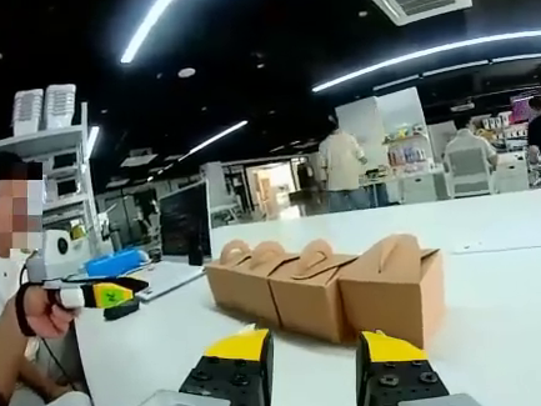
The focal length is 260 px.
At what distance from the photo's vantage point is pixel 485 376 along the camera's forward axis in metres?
0.130

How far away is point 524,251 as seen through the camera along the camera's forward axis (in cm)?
28.6

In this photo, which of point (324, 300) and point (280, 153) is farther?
point (280, 153)

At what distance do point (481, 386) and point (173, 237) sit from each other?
92.7 centimetres

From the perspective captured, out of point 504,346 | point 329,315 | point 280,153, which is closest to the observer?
point 504,346

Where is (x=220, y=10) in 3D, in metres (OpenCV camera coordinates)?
(-0.571, -1.849, 2.009)

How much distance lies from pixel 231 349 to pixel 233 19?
2.885 meters

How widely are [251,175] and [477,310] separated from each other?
488.4cm

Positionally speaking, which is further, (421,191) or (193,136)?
(193,136)

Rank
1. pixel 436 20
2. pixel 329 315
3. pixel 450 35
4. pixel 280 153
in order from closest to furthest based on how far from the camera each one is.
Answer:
pixel 329 315 → pixel 436 20 → pixel 450 35 → pixel 280 153

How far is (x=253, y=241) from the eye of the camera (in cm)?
103.2

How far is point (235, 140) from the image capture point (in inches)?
205.73

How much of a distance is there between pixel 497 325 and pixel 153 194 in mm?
5840

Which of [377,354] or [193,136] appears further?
[193,136]

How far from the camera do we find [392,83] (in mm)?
4247

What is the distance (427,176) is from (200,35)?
3.100 meters

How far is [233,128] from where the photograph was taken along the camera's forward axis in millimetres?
5047

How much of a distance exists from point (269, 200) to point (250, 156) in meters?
0.978

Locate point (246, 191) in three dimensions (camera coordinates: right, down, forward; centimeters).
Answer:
(-45.9, -21.6, 502.5)

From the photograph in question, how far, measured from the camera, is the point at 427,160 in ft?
10.827

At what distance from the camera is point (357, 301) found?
254 mm

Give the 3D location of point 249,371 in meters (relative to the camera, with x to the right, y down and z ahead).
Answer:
(-0.009, 0.054, 0.071)

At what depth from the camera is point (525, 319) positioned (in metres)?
0.161
